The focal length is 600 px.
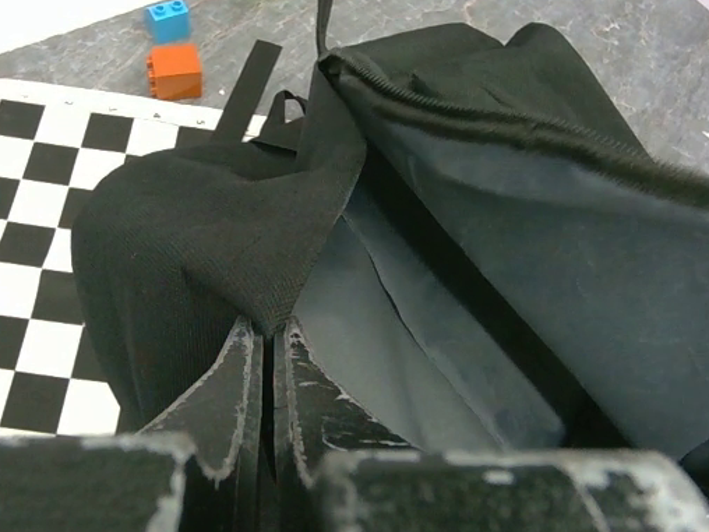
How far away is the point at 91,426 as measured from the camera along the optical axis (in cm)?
37.2

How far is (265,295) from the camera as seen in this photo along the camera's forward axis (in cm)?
13.7

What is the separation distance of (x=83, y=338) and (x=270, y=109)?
24.8 cm

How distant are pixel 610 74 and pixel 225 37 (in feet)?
1.253

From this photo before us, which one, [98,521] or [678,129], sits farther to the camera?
[678,129]

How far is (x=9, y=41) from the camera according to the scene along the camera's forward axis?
48.8 centimetres

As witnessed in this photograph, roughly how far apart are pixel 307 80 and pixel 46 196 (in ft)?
0.815

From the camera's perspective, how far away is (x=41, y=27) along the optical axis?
501mm

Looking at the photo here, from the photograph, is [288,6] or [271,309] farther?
[288,6]

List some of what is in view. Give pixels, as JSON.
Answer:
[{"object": "zipper", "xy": [571, 147]}]

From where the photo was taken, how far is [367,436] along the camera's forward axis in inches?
3.15

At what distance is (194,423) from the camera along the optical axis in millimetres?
81

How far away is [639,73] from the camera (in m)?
0.639

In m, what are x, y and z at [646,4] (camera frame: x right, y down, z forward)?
(0.316, -0.286, 0.693)

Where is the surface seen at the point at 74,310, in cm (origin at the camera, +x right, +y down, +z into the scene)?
(-19.5, 3.1, 39.9)

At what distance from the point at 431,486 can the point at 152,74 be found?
504 millimetres

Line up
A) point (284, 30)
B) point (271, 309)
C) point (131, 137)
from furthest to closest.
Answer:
point (284, 30) → point (131, 137) → point (271, 309)

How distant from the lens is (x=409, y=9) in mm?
609
